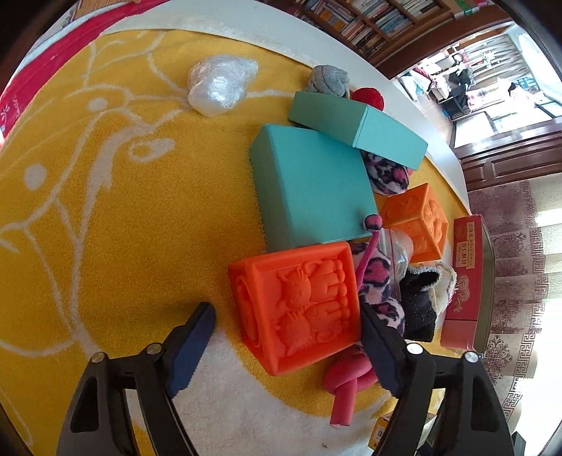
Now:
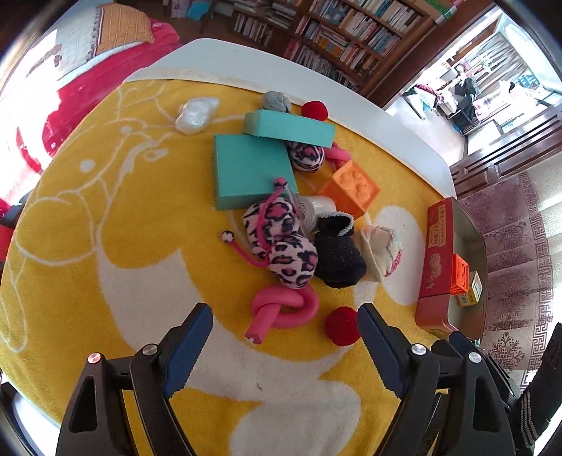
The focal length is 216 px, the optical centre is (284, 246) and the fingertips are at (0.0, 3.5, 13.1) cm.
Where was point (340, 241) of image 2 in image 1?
[423, 298]
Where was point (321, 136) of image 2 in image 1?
[413, 155]
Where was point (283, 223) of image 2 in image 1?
[384, 291]
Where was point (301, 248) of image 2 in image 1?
[398, 319]
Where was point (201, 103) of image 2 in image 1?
[234, 66]
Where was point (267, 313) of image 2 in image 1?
[349, 395]
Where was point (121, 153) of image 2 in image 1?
[88, 149]
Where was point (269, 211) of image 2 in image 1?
[367, 272]
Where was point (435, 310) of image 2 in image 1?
[461, 334]
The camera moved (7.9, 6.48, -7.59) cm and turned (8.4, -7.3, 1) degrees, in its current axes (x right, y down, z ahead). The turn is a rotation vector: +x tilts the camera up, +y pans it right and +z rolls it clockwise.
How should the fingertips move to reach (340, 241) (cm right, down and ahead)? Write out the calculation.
Match in image 1: (423, 298)
Lens distortion: too large to triangulate
Depth by eye ≈ 20.0 cm
Right of the camera = (x - centre x) · depth / focal length = (340 - 284) · 20.0 / 216 = 5.2 cm
Down from the camera = (y - centre y) · depth / focal length = (241 - 246) · 20.0 / 216 = -0.5 cm
Offset = (right, down, depth) - fingertips = (5.2, -0.5, 20.0) - (0.0, 3.5, 13.1) = (5.2, -4.0, 6.9) cm
Between the fingers? no
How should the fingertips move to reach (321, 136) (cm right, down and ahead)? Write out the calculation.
Match in image 1: (413, 155)
Lens distortion: too large to triangulate
Depth by eye ≈ 20.9 cm
Right of the camera ≈ 3.9 cm
Down from the camera ≈ -11.9 cm
Offset = (right, down, depth) - fingertips = (3.9, -11.9, 20.9) - (0.0, 3.5, 13.1) = (3.9, -15.4, 7.8) cm
Between the fingers? no
